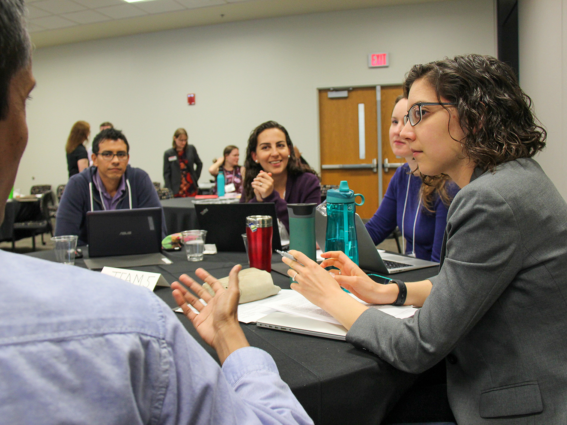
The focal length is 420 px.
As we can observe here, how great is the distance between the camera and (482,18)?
610cm

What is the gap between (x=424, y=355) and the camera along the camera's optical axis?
0.83m

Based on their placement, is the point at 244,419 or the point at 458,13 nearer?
the point at 244,419

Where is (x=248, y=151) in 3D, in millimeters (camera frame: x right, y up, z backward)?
(-236, 405, -2806)

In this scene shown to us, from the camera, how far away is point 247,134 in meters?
7.05

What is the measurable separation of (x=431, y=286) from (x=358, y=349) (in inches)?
14.2

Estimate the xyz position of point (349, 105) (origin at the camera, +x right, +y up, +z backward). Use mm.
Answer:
(1035, 1687, -6670)

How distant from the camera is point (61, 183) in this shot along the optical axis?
8.15 m

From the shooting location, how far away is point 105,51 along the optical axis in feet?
24.6

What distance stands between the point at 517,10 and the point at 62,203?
5.96 m

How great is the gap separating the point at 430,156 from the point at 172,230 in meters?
2.93

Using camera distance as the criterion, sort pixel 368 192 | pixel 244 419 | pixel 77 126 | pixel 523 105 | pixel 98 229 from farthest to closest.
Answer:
pixel 368 192, pixel 77 126, pixel 98 229, pixel 523 105, pixel 244 419

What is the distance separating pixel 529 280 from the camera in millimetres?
845

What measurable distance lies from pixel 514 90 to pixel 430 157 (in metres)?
0.23

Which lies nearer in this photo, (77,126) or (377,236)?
(377,236)

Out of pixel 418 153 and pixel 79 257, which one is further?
pixel 79 257

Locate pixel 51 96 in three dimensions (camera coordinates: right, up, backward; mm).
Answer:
(-4455, 2229, -7975)

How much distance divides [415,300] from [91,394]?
948mm

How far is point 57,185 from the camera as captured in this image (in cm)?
818

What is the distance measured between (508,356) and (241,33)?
688 centimetres

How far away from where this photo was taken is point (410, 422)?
971mm

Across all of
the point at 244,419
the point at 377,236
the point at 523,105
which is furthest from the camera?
the point at 377,236

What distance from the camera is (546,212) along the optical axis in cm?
85
